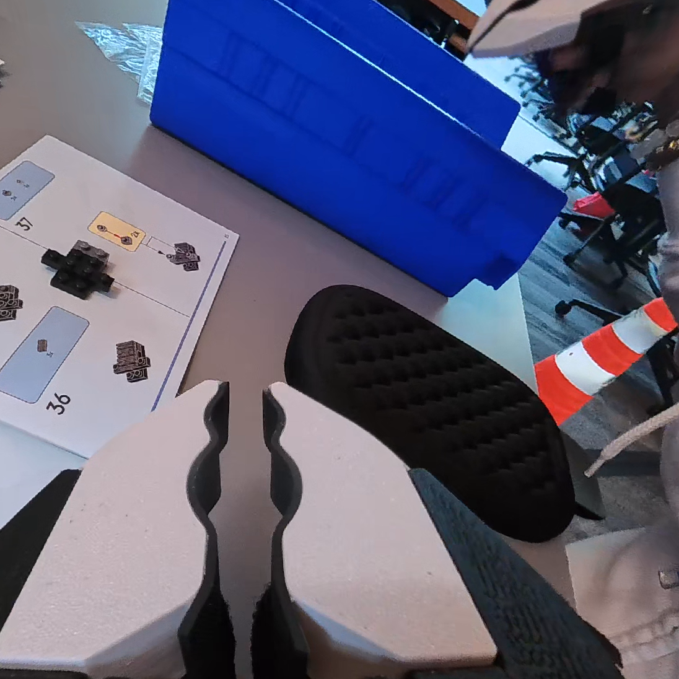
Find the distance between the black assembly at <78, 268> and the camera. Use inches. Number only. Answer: 8.8
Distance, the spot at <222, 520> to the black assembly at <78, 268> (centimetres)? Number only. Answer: 13.5
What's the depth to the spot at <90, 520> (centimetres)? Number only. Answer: 7.3
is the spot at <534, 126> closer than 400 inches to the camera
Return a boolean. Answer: true
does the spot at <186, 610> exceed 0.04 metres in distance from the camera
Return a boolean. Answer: true
